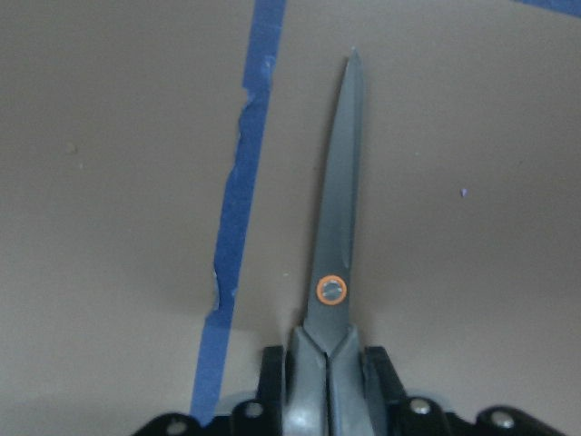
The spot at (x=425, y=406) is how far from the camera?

11.2 cm

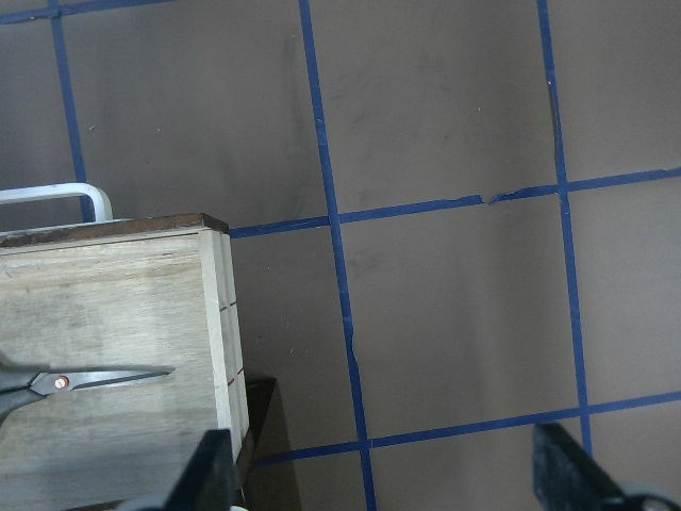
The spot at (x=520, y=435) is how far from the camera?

52.8 cm

